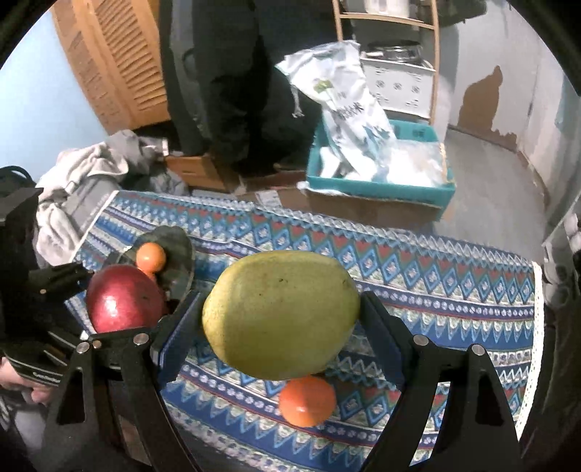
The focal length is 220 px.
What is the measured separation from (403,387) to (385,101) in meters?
0.711

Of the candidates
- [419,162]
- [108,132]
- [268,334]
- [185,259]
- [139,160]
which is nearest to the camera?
[268,334]

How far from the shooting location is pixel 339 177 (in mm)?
531

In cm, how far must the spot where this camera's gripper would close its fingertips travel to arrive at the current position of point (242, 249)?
24.0

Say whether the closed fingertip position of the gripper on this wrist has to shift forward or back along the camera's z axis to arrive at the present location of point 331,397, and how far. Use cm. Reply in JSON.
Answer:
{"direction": "forward", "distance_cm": 7.0}

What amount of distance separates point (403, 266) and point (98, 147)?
3.058 feet

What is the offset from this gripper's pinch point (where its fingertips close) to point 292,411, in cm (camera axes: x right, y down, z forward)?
(1.2, 15.7, 6.1)

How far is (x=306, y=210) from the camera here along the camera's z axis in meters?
0.765

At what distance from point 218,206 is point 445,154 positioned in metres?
0.484

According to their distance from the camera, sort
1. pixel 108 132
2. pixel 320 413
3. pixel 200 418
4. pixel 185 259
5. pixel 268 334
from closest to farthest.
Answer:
pixel 268 334 → pixel 320 413 → pixel 200 418 → pixel 185 259 → pixel 108 132

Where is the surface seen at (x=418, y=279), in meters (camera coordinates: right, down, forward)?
(0.210, 0.068, 0.291)

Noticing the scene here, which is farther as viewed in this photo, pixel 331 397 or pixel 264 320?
pixel 331 397

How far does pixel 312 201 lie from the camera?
540 millimetres

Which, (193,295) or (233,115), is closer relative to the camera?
(193,295)

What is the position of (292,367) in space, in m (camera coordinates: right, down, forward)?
(0.005, 0.058, 0.087)

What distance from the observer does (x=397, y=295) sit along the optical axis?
0.957 ft

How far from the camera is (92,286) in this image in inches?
5.02

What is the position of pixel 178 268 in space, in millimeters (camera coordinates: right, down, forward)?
(-195, 63, 393)

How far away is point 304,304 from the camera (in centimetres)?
8.7

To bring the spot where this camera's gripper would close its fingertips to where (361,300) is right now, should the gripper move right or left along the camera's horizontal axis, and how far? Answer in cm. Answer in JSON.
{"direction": "right", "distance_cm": 3.9}

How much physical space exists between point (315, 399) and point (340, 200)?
1.365 feet

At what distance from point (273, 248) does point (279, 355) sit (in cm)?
28.3

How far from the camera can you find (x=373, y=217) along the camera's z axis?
20.47 inches

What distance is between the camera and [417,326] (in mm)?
260

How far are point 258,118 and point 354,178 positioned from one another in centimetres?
33.5

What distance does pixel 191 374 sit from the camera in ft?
0.836
